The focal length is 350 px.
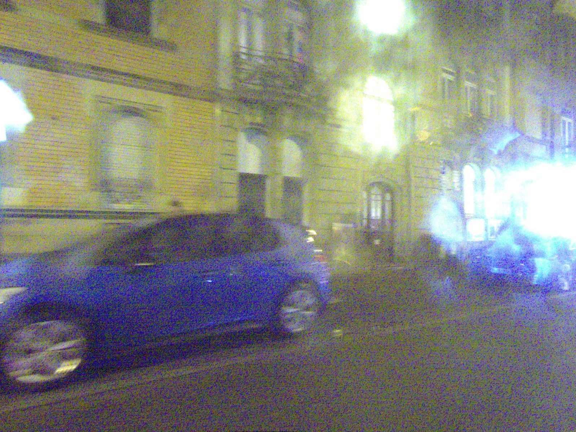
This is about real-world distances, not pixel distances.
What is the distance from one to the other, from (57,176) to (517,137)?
1662 cm

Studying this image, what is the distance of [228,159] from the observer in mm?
8089

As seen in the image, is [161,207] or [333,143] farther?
[333,143]

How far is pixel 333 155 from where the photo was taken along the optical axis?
989 cm

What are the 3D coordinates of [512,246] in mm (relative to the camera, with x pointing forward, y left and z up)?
(8571, -5227, -688)

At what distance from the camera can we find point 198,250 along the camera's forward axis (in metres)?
3.80

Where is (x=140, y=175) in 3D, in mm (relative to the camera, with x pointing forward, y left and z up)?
(7280, 3107, 818)

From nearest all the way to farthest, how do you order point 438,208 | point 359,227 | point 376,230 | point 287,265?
point 287,265 < point 359,227 < point 376,230 < point 438,208

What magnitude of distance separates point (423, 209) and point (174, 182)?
827 centimetres

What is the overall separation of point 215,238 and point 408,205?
9.07 meters

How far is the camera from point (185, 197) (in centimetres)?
760

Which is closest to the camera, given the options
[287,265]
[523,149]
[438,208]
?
[287,265]

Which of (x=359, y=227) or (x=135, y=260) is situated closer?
(x=135, y=260)

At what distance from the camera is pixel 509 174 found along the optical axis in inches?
596

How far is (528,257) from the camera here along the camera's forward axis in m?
8.45

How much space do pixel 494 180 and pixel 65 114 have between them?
15.2 metres

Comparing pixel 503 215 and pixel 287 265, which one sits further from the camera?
pixel 503 215

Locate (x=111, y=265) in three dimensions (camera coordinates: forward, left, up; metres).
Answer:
(3.29, 1.69, -0.46)

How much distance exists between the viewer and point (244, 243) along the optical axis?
418 centimetres

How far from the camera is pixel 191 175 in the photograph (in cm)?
766

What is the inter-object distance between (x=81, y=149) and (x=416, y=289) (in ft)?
24.4

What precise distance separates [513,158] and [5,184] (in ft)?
55.9

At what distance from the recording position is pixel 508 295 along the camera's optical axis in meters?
8.28
